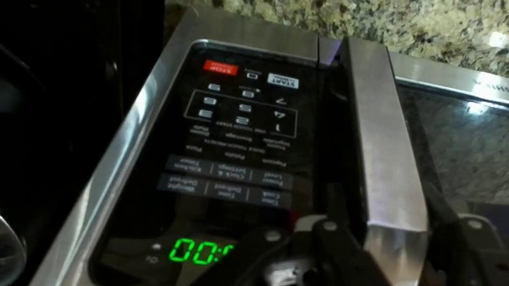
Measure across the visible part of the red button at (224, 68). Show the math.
Actual size ~ 2.2 cm
Edge pixels: (204, 64), (237, 71)
Size in pixels = sqrt((237 - 204)**2 + (71 - 64)**2) = 34 px
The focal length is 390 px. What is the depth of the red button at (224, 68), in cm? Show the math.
Depth = focal length * actual size / size in pixels = 390 * 2.2 / 34 = 25.2 cm
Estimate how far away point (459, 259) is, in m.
0.119
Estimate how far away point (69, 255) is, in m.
0.155
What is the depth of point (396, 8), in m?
0.318
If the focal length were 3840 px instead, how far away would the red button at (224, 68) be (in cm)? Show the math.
Depth = focal length * actual size / size in pixels = 3840 * 2.2 / 34 = 248.5 cm
